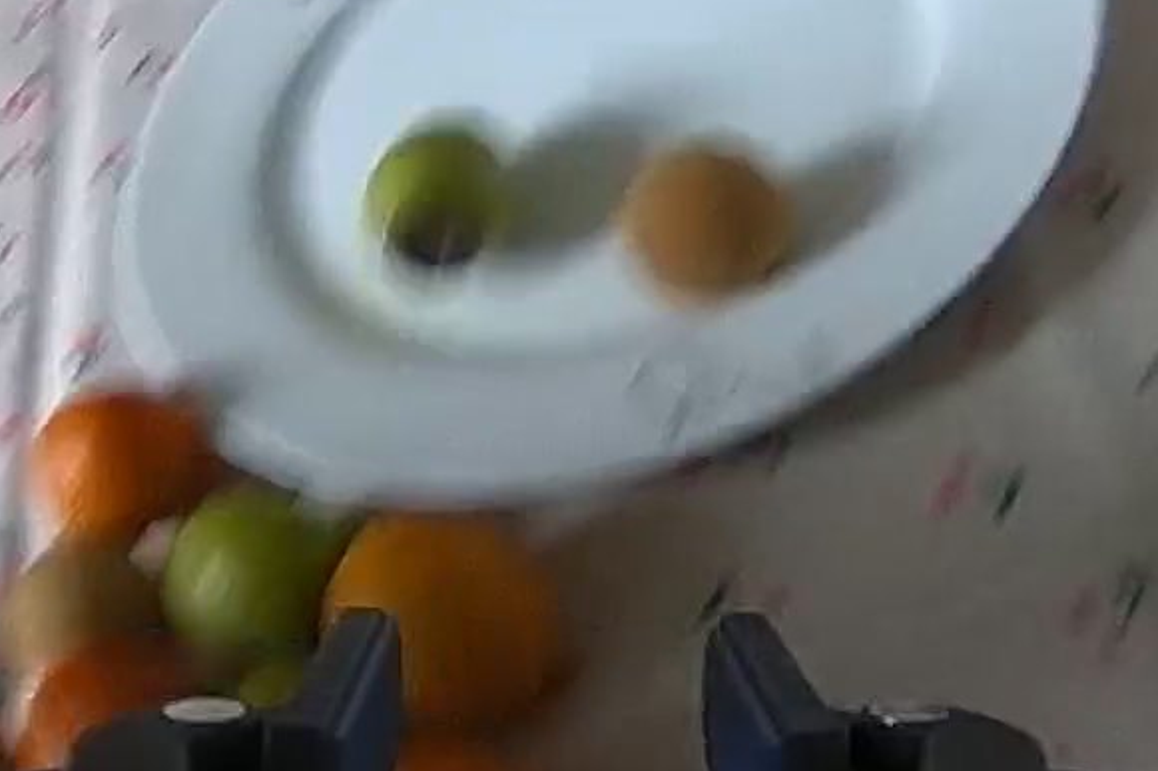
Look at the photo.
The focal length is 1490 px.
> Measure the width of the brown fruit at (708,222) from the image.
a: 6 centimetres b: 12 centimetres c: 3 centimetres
c
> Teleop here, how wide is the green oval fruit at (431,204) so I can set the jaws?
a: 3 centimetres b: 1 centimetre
a
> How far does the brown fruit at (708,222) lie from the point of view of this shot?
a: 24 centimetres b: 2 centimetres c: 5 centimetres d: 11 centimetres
a
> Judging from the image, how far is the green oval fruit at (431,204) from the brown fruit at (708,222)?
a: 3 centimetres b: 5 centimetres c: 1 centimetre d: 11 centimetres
b
